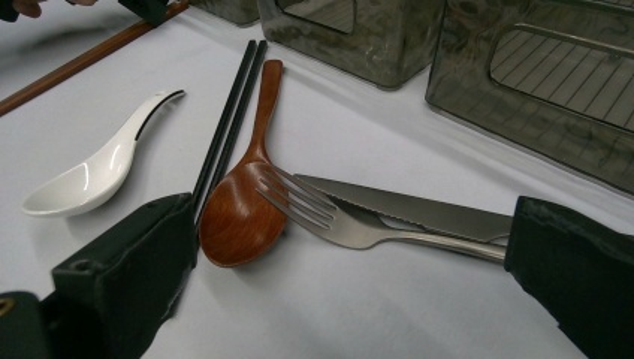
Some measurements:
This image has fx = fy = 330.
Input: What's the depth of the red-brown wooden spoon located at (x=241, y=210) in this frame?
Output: about 0.154 m
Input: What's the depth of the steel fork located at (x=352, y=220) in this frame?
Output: about 0.158 m
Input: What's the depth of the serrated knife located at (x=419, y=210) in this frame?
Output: about 0.154 m
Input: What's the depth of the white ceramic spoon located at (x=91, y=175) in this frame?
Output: about 0.186 m
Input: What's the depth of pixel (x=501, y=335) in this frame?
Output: about 0.121 m
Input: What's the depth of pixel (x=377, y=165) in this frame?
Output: about 0.184 m
